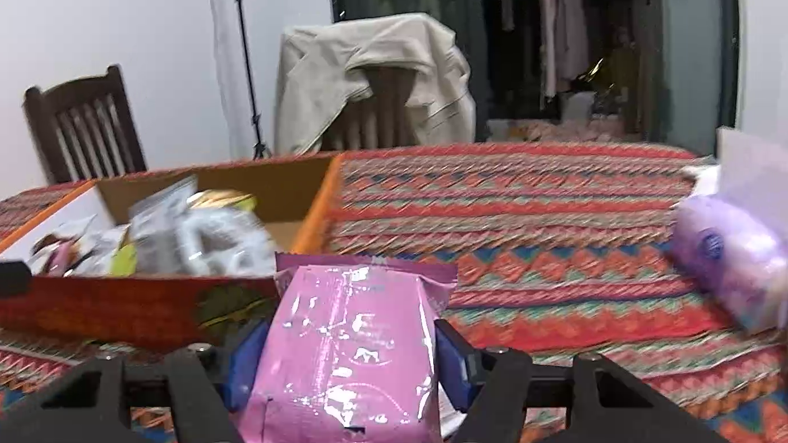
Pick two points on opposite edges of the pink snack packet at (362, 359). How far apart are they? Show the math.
True span ≈ 4.7 cm
Edges: (264, 344), (434, 370)
Span in pixels = sqrt((434 - 264)^2 + (370 - 344)^2) = 172 px
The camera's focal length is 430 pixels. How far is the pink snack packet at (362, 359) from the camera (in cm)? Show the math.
Distance = focal length * true span / span in pixels = 430 * 4.7 / 172 = 11.8 cm
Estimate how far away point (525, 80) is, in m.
2.923
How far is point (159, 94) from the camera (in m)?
1.378
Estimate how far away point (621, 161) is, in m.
0.550
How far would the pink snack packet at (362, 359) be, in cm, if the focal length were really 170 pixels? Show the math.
Distance = focal length * true span / span in pixels = 170 * 4.7 / 172 = 4.6 cm
